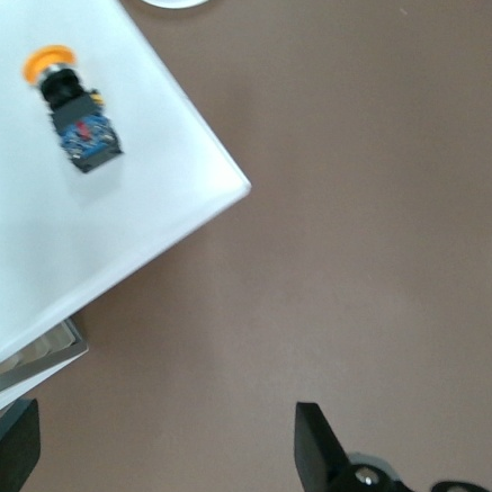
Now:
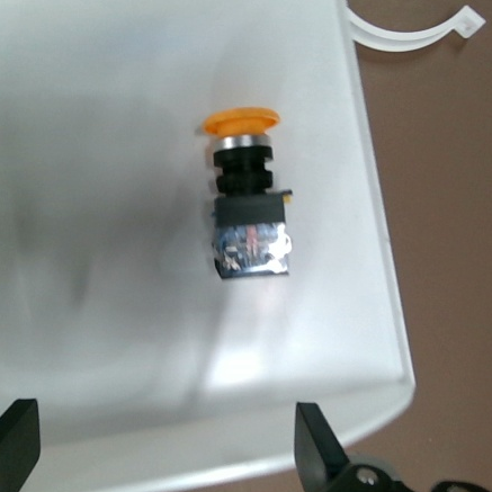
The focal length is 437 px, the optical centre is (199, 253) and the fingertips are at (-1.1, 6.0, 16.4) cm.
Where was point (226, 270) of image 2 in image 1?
[80, 160]
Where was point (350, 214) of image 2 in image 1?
[157, 96]
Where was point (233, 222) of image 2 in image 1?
[64, 123]
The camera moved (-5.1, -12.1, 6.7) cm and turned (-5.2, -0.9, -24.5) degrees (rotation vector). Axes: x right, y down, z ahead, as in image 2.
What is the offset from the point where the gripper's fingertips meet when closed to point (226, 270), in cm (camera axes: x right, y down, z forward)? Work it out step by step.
In image 1: (80, 160)
Lens distortion: small
With the camera's turn undone = (80, 160) rotated by (5.2, 0.9, 24.5) degrees = (143, 78)
Disparity in y = 78 - 270 = -192 px
Pixels from centre = 78 - 253 = -175 px
Depth = (focal length * move down - pixels from centre * move ahead) / disparity = (437 * (-12.1) - (-175) * 6.7) / (-192) = (-5287.7 - (-1172.5)) / (-192) = -4115.2 / (-192) = 21.4 cm
Right of the camera = (x - centre x) * depth / focal length = (226 - 199) * 21.4 / 437 = 1.3 cm
Down from the camera = (y - centre y) * depth / focal length = (270 - 253) * 21.4 / 437 = 0.8 cm
From the fingertips = (right, down, depth) - fingertips = (1.3, 0.8, 21.4) - (-1.1, 6.0, 16.4) = (2.4, -5.2, 5.0) cm
Between the fingers? no
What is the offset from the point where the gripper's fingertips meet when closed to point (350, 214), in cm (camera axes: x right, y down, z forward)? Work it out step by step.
In image 1: (157, 96)
Lens distortion: small
With the camera's turn undone = (157, 96) rotated by (5.2, 0.9, 24.5) degrees = (242, 49)
Disparity in y = 49 - 214 = -165 px
Pixels from centre = 49 - 253 = -204 px
Depth = (focal length * move down - pixels from centre * move ahead) / disparity = (437 * (-12.1) - (-204) * 6.7) / (-165) = (-5287.7 - (-1366.8)) / (-165) = -3920.9 / (-165) = 23.8 cm
Right of the camera = (x - centre x) * depth / focal length = (350 - 199) * 23.8 / 437 = 8.2 cm
Down from the camera = (y - centre y) * depth / focal length = (214 - 253) * 23.8 / 437 = -2.1 cm
From the fingertips = (right, down, depth) - fingertips = (8.2, -2.1, 23.8) - (-1.1, 6.0, 16.4) = (9.3, -8.1, 7.4) cm
Between the fingers? no
